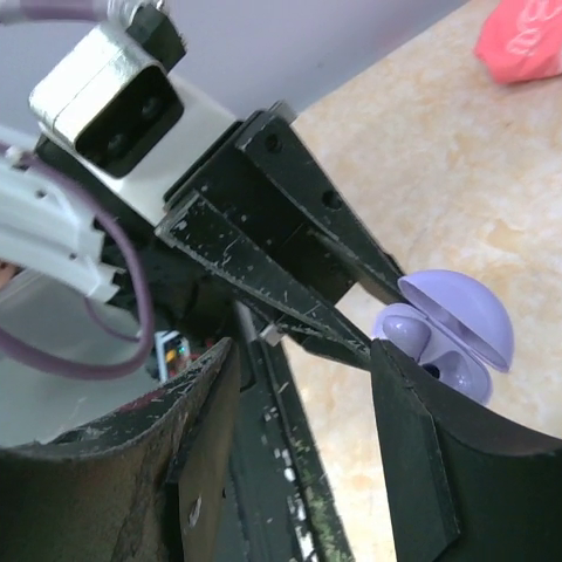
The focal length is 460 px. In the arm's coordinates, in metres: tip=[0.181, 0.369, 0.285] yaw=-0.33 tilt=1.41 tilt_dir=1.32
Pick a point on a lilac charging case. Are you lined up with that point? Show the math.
Lilac charging case: at (453, 328)
Going straight down, the gripper lands at: (446, 464)
Error right in the image ≈ 0.045 m
Error up in the image ≈ 0.009 m
Image right, in the arm's axes = (cos(yaw), sin(yaw)) = (cos(-0.33), sin(-0.33)) = (0.946, -0.324)
Image up, in the arm's axes = (-sin(yaw), cos(yaw)) = (0.324, 0.946)
Move = error right × image right + error up × image up = 0.045 × (0.946, -0.324) + 0.009 × (0.324, 0.946) = (0.045, -0.006) m
New position = tip + move = (0.181, 0.369) + (0.045, -0.006) = (0.226, 0.363) m
Distance to move = √(0.045² + (-0.006)²) = 0.045 m
Lined up (within 0.02 m)? 0.045 ≥ 0.02, so no
